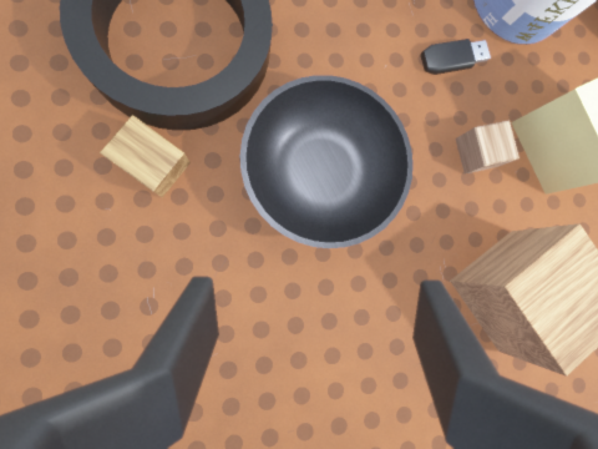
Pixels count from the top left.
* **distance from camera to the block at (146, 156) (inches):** 8
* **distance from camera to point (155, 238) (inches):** 9
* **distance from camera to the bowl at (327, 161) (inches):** 9
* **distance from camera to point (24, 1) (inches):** 9
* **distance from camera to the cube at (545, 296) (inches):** 7
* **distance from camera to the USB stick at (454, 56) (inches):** 10
